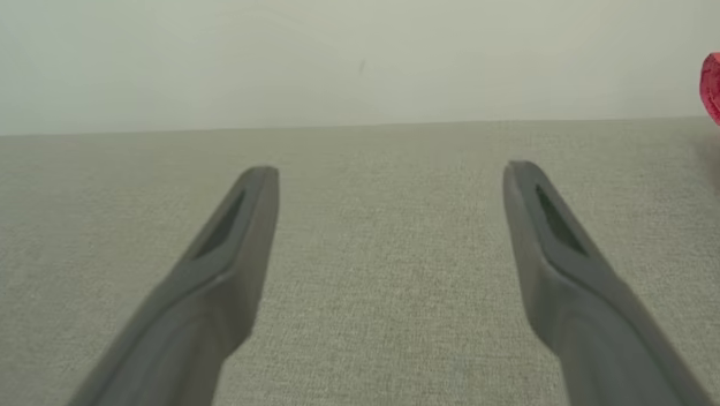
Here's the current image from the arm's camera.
What distance is the surface at 671,250 from the camera at? Tell me briefly. Answer: Roughly 27.9cm from the viewpoint.
Estimate the distance from the camera to the surface at 393,292. Tell me briefly. Answer: About 27.8cm.
Work out how far the surface at 476,25 is from the camera's viewpoint. Tell me briefly. Answer: Approximately 57.7cm.
